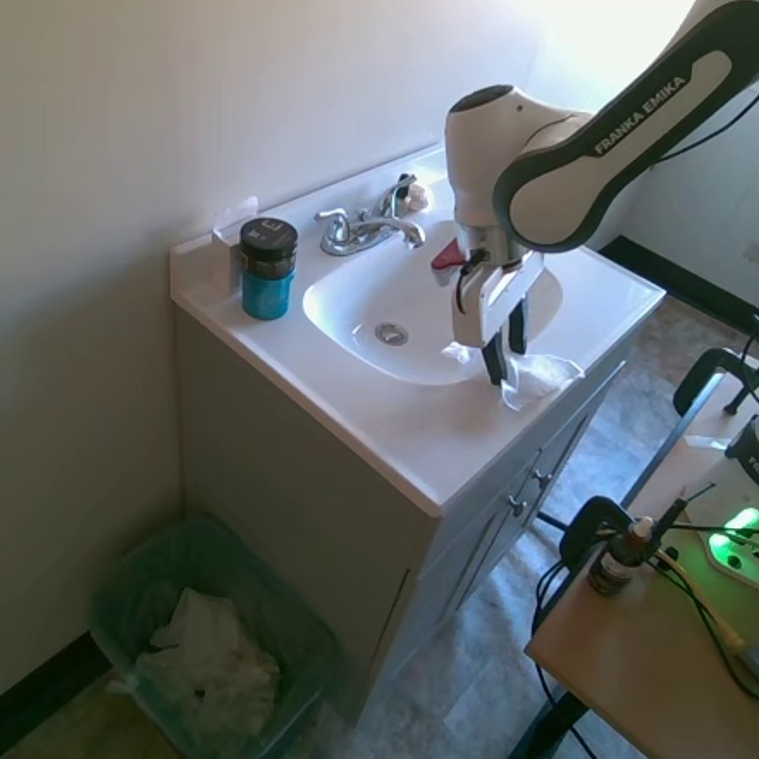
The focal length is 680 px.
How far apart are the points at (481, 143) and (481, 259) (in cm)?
12.6
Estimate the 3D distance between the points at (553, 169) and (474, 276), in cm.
17.7
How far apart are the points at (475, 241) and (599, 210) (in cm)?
17.2
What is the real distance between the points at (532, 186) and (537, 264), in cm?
26.5
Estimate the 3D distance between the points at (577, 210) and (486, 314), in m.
0.182
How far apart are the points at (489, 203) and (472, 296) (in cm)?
9.9
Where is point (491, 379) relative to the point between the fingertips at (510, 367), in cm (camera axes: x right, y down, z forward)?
-3.0, 1.4, -2.4
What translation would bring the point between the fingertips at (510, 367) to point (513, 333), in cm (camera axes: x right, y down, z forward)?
0.6, -4.4, 0.7
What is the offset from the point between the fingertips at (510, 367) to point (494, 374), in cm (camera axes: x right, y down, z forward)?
-2.8, 0.7, -3.5
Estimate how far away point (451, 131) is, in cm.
70.5
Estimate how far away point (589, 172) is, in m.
0.583
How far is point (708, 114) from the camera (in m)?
0.537
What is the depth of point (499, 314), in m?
0.784
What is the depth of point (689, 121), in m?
0.541
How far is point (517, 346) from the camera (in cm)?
89.8
